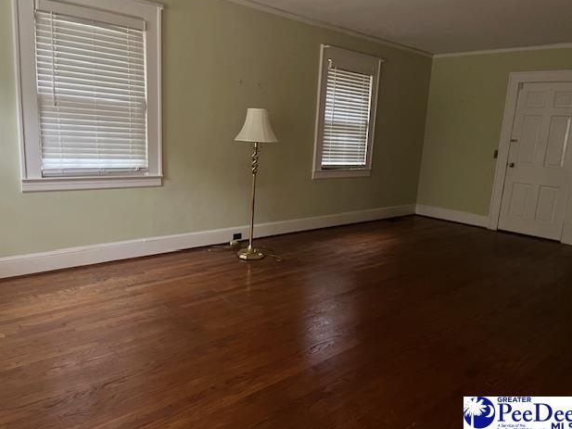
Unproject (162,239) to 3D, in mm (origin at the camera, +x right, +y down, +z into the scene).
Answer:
(-1209, 245, 4218)

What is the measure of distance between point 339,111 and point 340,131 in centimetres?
25

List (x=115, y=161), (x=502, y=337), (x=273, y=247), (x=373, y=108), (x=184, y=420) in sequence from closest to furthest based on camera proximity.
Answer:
(x=184, y=420), (x=502, y=337), (x=115, y=161), (x=273, y=247), (x=373, y=108)

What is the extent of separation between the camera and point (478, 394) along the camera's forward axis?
2.17 metres

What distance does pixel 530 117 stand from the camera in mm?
5744

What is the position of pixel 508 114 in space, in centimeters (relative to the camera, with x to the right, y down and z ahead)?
(305, -137, 593)

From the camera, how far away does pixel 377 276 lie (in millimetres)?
3934

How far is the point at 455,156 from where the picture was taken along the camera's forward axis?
6.58 metres

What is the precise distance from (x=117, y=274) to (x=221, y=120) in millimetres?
1821

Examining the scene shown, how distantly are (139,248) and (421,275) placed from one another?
2.66m

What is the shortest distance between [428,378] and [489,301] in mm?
1432

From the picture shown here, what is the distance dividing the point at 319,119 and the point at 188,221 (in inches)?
81.9

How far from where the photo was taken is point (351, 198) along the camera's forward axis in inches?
238

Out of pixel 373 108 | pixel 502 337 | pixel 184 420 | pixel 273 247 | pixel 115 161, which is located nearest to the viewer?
pixel 184 420

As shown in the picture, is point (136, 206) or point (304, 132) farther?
point (304, 132)

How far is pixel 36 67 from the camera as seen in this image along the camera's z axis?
10.6 ft

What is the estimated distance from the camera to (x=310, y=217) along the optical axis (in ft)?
18.1

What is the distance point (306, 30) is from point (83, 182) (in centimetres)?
299

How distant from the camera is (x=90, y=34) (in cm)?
345

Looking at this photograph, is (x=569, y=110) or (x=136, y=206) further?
(x=569, y=110)

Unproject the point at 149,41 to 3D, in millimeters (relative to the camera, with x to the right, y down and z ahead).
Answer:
(-1194, -1519, 3763)

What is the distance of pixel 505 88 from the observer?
594 centimetres

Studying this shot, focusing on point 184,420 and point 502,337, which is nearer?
point 184,420
